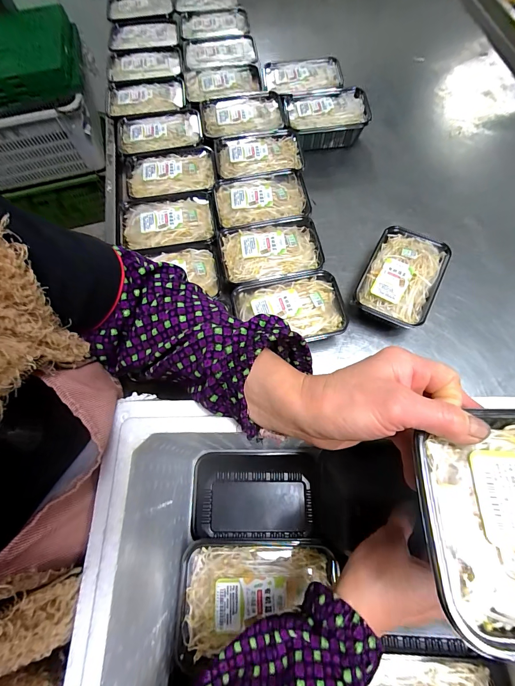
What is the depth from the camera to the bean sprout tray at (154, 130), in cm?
70.9
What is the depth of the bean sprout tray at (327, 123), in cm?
74.5
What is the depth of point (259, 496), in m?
0.398
